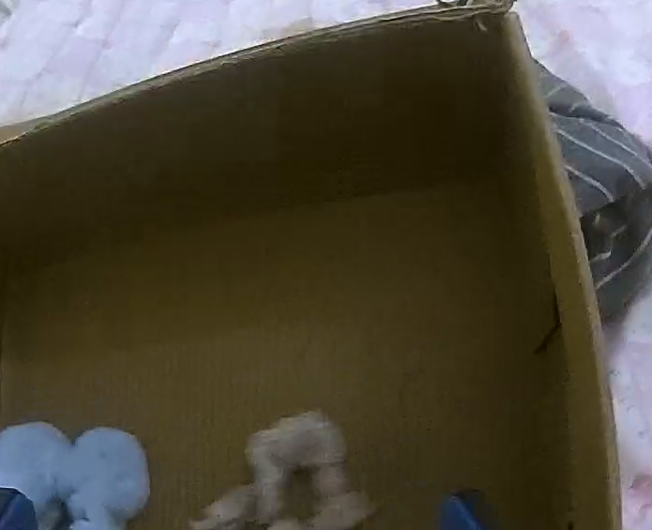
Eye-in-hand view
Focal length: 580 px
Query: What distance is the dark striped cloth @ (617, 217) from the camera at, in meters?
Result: It's 0.232 meters away.
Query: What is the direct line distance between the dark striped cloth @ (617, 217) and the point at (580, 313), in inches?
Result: Just about 5.2 inches.
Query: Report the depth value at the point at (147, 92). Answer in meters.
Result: Looks like 0.167 meters.
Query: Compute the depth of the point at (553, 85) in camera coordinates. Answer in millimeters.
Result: The point at (553, 85) sits about 288 millimeters away.
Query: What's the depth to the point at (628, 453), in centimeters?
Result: It's 19.6 centimeters away.
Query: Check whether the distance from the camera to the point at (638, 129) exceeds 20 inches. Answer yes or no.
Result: No
